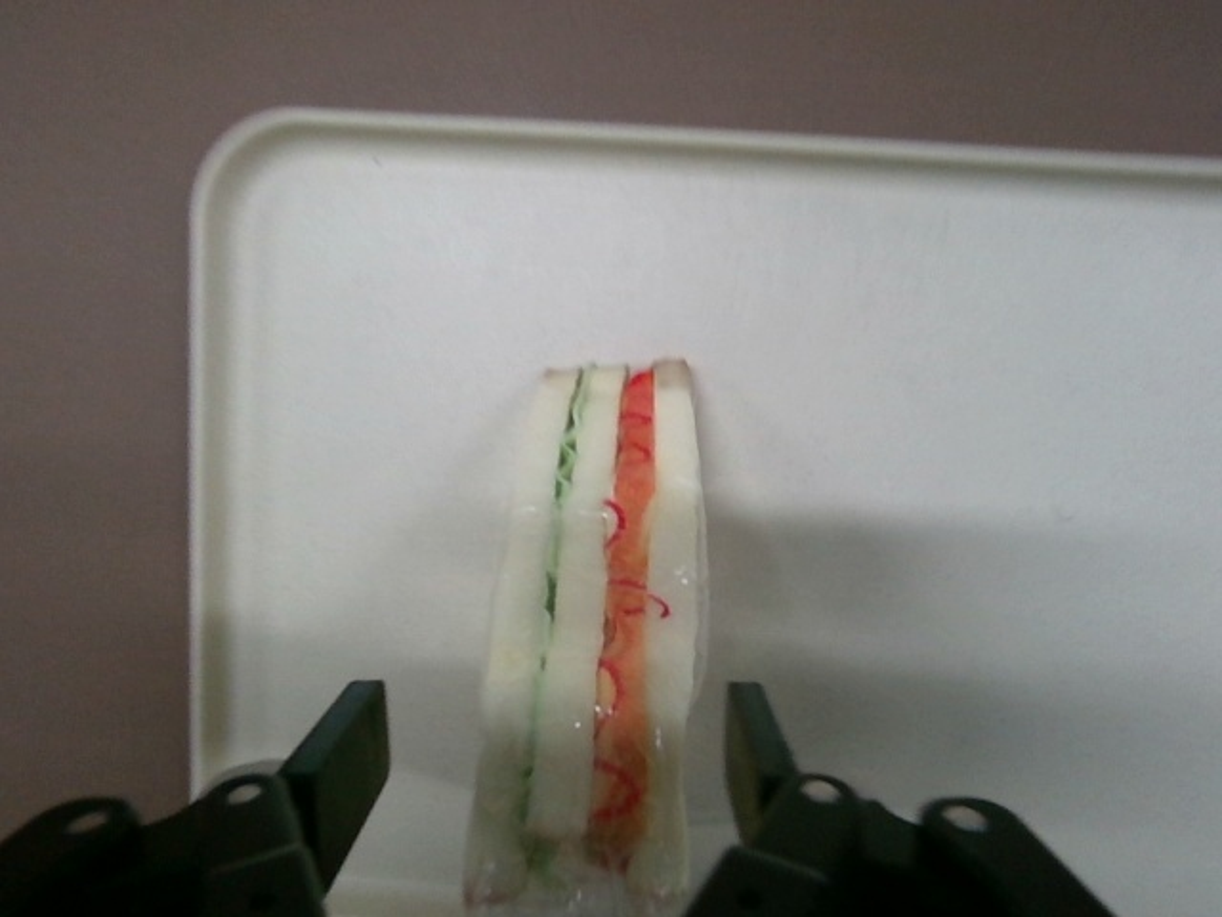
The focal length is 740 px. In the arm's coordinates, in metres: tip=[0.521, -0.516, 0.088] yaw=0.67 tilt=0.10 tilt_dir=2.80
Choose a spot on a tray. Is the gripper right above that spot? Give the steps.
Tray: at (951, 348)
Where the gripper would land: (561, 705)
Gap right in the image ≈ 0.114 m
Gap up in the image ≈ 0.082 m
Image right, in the arm's axes = (cos(yaw), sin(yaw)) = (cos(0.67), sin(0.67)) = (0.784, 0.621)
Image up, in the arm's axes = (-sin(yaw), cos(yaw)) = (-0.621, 0.784)
Move = gap right · image right + gap up · image up = 0.114 · (0.784, 0.621) + 0.082 · (-0.621, 0.784) = (0.038, 0.135) m
Target = tip + move = (0.521, -0.516) + (0.038, 0.135) = (0.559, -0.381) m
Length of the move = √(0.038² + 0.135²) = 0.140 m
Lined up (within 0.02 m)? 0.140 ≥ 0.02, so no
